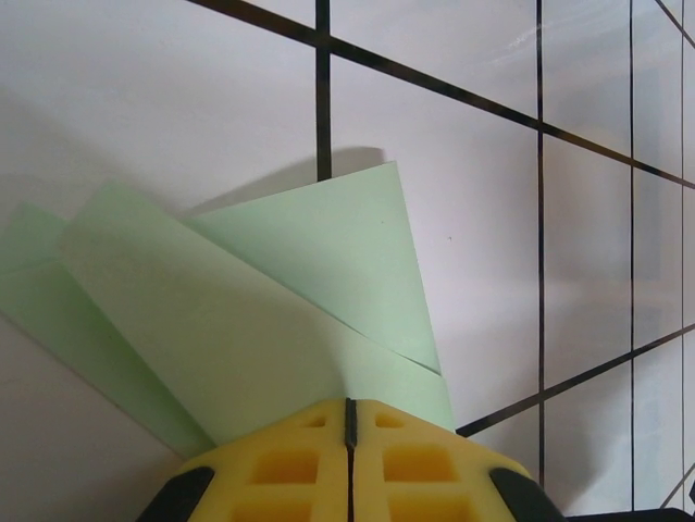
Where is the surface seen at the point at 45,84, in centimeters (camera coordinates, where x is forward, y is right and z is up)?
(6.2, -4.4, 2.6)

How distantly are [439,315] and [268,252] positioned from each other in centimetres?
5.7

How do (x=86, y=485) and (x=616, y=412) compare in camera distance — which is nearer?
(x=86, y=485)

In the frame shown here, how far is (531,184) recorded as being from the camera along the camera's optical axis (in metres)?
0.15

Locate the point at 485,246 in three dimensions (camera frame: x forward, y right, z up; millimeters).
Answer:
(135, 43, 5)

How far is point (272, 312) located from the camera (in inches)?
3.33

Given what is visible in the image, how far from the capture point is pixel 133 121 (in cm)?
6.9

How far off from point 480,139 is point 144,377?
4.44 inches

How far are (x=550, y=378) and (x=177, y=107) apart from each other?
157mm

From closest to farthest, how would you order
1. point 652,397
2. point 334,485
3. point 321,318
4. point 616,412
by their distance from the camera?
point 334,485 < point 321,318 < point 616,412 < point 652,397

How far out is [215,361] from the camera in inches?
3.03

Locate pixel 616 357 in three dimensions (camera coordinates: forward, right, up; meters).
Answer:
(0.209, 0.131, -0.047)

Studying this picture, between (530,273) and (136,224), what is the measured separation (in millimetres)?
131

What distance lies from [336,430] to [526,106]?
13.1 cm

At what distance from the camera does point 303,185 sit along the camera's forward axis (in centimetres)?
9.1

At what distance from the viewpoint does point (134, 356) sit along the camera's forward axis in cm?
6.9

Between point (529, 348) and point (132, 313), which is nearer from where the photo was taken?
point (132, 313)

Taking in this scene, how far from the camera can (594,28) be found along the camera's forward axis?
191mm

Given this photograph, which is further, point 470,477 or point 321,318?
point 321,318

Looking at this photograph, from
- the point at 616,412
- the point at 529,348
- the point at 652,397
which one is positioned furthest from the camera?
the point at 652,397

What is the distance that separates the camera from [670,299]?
26.9 centimetres

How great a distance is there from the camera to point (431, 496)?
5.8cm
